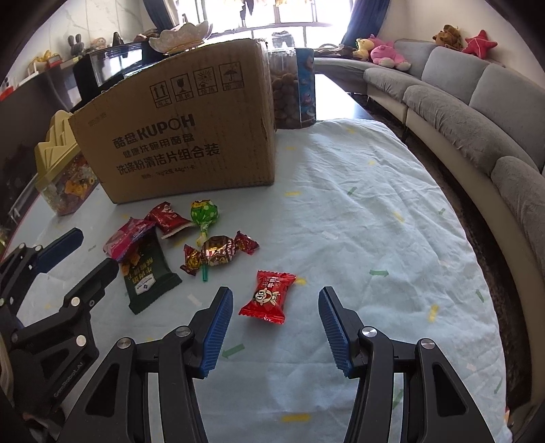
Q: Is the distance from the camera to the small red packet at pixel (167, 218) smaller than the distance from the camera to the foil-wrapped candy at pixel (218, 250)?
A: no
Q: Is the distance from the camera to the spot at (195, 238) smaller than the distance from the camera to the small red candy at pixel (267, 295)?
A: no
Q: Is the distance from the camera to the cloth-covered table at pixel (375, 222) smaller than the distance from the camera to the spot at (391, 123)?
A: yes
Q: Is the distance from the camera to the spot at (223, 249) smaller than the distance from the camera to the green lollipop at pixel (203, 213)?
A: yes
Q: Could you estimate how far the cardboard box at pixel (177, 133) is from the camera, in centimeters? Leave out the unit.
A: 16.0
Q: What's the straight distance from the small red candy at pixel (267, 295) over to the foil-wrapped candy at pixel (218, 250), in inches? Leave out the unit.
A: 2.1
